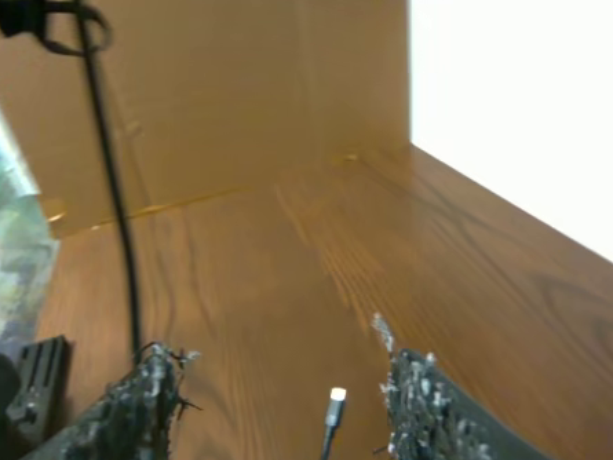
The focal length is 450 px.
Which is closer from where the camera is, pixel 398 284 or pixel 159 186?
pixel 398 284

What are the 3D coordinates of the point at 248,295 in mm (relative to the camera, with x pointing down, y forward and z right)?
(97, 662, -87)

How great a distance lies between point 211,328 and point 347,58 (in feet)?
2.008

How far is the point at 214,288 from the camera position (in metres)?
0.686

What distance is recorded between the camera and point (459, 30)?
0.790m

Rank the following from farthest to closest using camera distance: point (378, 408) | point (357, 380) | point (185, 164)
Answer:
point (185, 164)
point (357, 380)
point (378, 408)

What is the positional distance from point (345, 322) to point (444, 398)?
523 millimetres

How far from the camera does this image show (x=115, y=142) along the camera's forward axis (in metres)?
0.853

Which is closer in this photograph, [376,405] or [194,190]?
[376,405]

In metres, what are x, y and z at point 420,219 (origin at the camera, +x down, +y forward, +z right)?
(-0.018, 0.777, 0.193)

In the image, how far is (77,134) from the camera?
82.3cm

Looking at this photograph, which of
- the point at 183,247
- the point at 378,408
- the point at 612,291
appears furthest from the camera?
the point at 183,247

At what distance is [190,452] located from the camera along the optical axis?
456mm

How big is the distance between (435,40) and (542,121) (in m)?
0.290

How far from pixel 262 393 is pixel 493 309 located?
30.7 centimetres

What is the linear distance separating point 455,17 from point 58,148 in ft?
2.505

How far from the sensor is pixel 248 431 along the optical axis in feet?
1.541

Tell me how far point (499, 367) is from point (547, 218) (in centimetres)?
31.4

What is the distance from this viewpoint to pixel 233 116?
35.42 inches

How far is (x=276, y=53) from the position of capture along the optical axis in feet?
2.843

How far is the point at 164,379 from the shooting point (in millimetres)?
89

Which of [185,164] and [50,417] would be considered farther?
[185,164]

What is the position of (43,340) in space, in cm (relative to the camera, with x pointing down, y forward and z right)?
(15.7, 60.2, -37.2)
